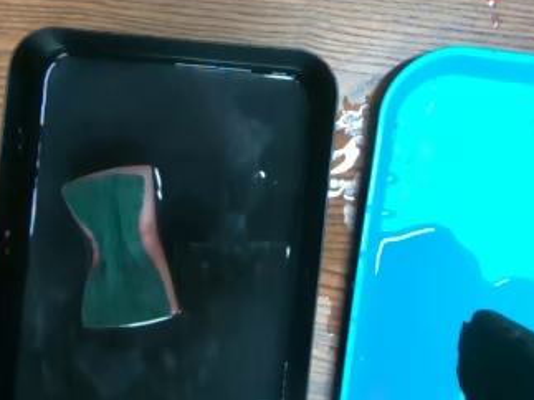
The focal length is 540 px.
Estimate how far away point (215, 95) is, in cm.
33.8
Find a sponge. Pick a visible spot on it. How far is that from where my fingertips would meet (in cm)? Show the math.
Where the fingertips would meet: at (195, 333), depth ≈ 9.5 cm
Sponge: at (129, 293), depth ≈ 30.7 cm
Ahead = object depth − fingertip depth = 30.7 − 9.5 = 21.2 cm
Right of the fingertips ≈ -4.0 cm
Down from the fingertips ≈ 5.2 cm
Distance = √(ahead² + right² + down²) = √(21.2² + (-4.0)² + 5.2²) = 22.2 cm
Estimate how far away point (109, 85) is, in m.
0.342
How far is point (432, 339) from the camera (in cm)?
32.4
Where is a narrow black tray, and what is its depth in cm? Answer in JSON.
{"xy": [204, 109], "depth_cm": 33.8}
